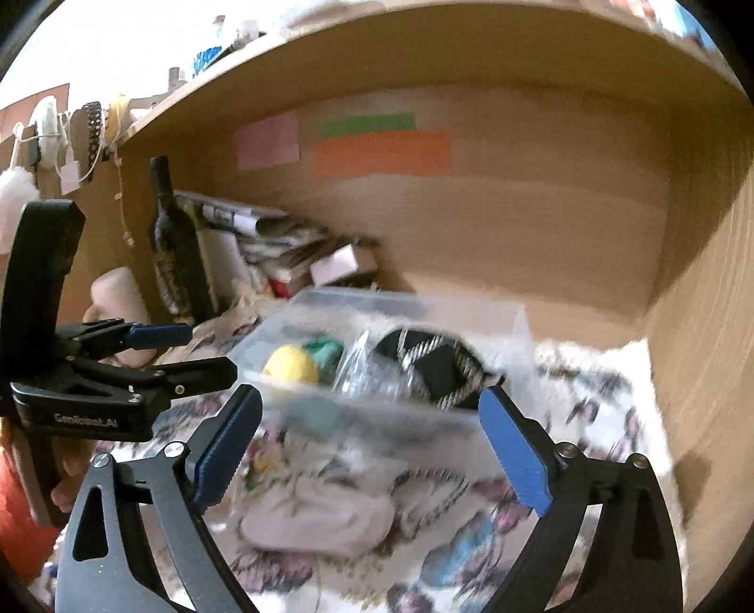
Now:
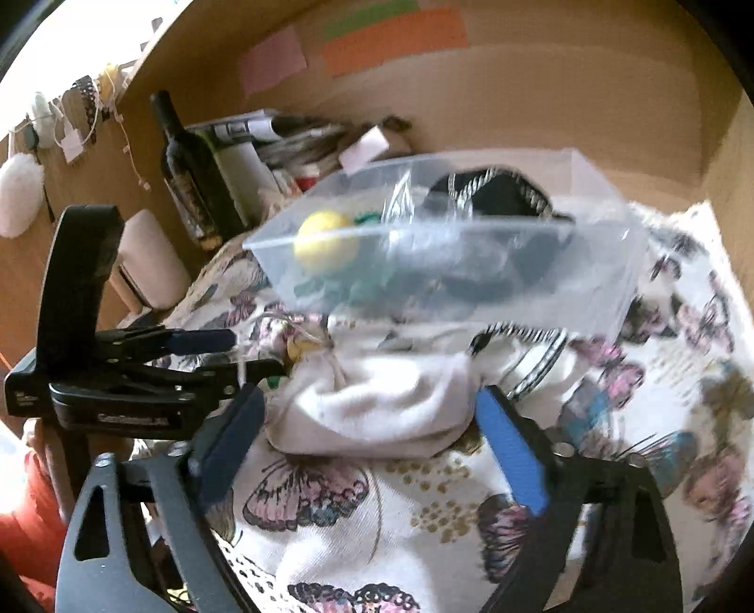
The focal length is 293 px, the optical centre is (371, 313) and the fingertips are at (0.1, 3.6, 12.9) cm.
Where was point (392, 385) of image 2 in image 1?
[332, 511]
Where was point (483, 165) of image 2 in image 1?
[437, 312]
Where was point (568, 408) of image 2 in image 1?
[462, 531]
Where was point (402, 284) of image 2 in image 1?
[348, 420]
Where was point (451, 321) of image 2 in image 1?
[381, 456]
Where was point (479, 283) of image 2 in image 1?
[407, 432]
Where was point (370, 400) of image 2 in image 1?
[317, 524]
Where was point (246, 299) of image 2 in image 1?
[213, 395]
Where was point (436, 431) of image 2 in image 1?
[360, 543]
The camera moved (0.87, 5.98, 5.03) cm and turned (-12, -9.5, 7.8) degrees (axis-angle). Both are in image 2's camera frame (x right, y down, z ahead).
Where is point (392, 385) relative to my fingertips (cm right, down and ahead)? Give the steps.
Same point in image 1: (332, 511)
Lens distortion: too large to triangulate
Depth ≈ 11.5 cm
Right of the camera = (x - centre x) · depth / focal length = (392 - 371) · 11.5 / 293 = 0.8 cm
Down from the camera = (y - centre y) · depth / focal length = (385 - 313) · 11.5 / 293 = 2.8 cm
From the fingertips = (right, down, depth) - fingertips = (0.8, 2.8, 11.5) - (0.1, 3.6, 12.9) = (0.7, -0.8, -1.4) cm
Between the fingers? maybe
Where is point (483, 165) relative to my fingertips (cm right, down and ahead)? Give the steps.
Same point in image 1: (437, 312)
Lens distortion: too large to triangulate
Depth ≈ 23.5 cm
Right of the camera ≈ 10.5 cm
Down from the camera ≈ -13.9 cm
From the fingertips = (right, down, depth) - fingertips = (10.5, -13.9, 23.5) - (0.1, 3.6, 12.9) = (10.4, -17.5, 10.6) cm
Between the fingers? no
